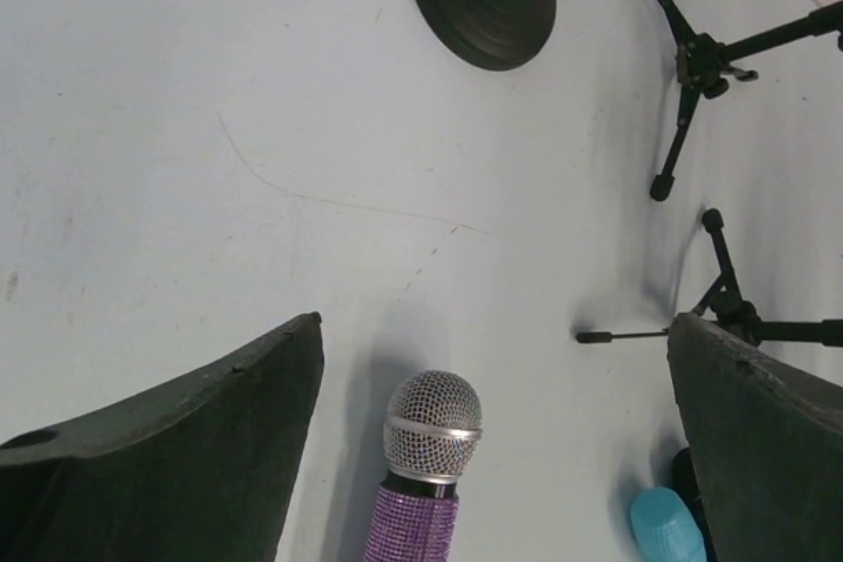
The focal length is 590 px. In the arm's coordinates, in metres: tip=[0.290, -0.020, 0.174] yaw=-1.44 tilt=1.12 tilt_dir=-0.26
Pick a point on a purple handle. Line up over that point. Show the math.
Purple handle: at (412, 522)
Spot straight below the gripper: (278, 323)
Gap right in the image ~ 0.053 m
Gap up in the image ~ -0.093 m
Image right, in the arm's axes = (cos(yaw), sin(yaw)) = (cos(-1.44), sin(-1.44)) = (0.130, -0.991)
Image up, in the arm's axes = (-sin(yaw), cos(yaw)) = (0.991, 0.130)
Move = gap right * image right + gap up * image up = 0.053 * (0.130, -0.991) + (-0.093) * (0.991, 0.130) = (-0.085, -0.065) m
New position = tip + move = (0.290, -0.020) + (-0.085, -0.065) = (0.205, -0.085) m
Distance to move = sqrt((-0.085)**2 + (-0.065)**2) = 0.107 m
Already lined up (within 0.02 m)? 0.107 >= 0.02, so no
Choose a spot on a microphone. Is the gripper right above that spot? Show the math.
Microphone: at (433, 412)
Spot straight below the gripper: (278, 323)
Gap right in the image ~ 0.061 m
Gap up in the image ~ -0.043 m
Image right, in the arm's axes = (cos(yaw), sin(yaw)) = (cos(-1.44), sin(-1.44)) = (0.130, -0.991)
Image up, in the arm's axes = (-sin(yaw), cos(yaw)) = (0.991, 0.130)
Move = gap right * image right + gap up * image up = 0.061 * (0.130, -0.991) + (-0.043) * (0.991, 0.130) = (-0.035, -0.066) m
New position = tip + move = (0.290, -0.020) + (-0.035, -0.066) = (0.255, -0.086) m
Distance to move = sqrt((-0.035)**2 + (-0.066)**2) = 0.075 m
Lined up (within 0.02 m)? 0.075 >= 0.02, so no
